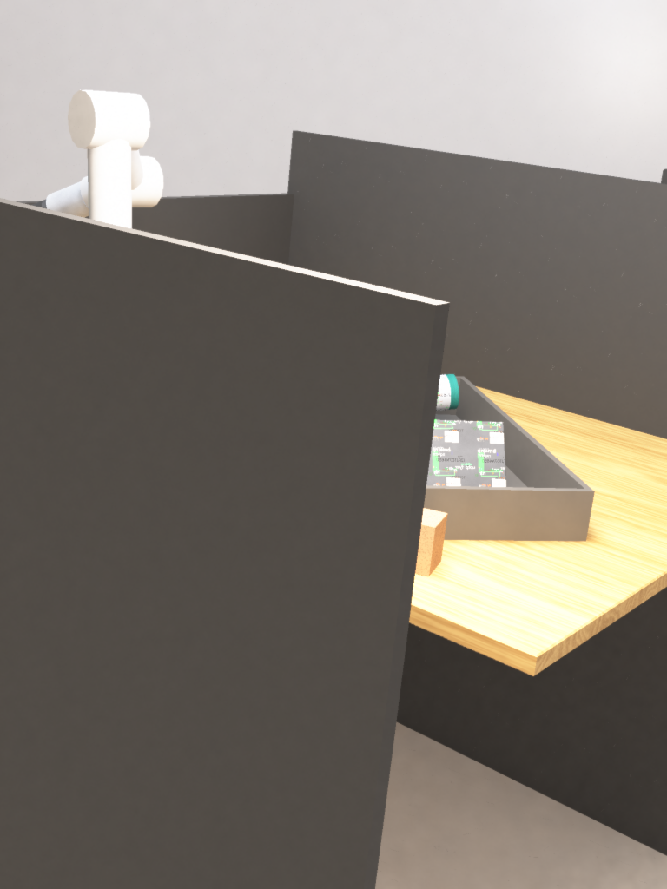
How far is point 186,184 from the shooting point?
531.8 centimetres

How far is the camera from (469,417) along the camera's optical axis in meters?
2.113

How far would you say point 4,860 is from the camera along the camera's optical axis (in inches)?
59.22

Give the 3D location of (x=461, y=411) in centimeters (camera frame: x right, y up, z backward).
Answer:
(23.6, 6.0, -215.6)

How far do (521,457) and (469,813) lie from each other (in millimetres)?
932

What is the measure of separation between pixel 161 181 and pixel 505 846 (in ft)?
4.733

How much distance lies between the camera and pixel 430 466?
1.692 metres

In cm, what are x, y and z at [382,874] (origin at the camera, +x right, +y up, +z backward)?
(9.3, -81.4, -221.3)

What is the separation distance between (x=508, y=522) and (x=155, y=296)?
2.227 ft

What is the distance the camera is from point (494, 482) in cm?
170.9

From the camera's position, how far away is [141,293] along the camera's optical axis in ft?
3.762

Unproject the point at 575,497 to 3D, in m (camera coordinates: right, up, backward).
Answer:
(0.335, -0.074, -1.620)

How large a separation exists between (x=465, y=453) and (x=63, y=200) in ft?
2.600

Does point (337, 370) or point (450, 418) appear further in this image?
point (450, 418)

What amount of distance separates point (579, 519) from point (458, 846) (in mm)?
978

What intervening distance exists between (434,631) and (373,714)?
34.6cm

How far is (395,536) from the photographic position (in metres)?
1.002

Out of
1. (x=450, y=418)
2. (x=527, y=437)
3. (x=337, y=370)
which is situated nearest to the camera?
(x=337, y=370)

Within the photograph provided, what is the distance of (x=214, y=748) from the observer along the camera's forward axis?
1.203m

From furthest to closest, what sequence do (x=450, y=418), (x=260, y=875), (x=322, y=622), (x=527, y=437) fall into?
1. (x=450, y=418)
2. (x=527, y=437)
3. (x=260, y=875)
4. (x=322, y=622)

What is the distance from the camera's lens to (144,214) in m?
2.309

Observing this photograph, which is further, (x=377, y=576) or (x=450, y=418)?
(x=450, y=418)

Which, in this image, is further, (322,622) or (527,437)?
(527,437)
